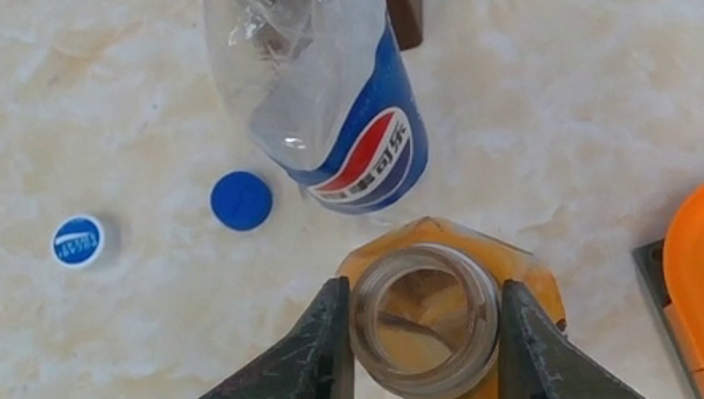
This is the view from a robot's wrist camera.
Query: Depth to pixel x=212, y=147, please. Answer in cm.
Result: Roughly 39.4 cm
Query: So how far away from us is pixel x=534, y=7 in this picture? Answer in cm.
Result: Roughly 38.4 cm
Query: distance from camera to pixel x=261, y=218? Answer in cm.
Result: Roughly 36.9 cm
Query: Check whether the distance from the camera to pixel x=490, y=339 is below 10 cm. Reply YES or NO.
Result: NO
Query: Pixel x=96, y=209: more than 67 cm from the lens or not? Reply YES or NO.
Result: NO
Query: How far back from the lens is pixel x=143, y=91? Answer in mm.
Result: Roughly 413 mm
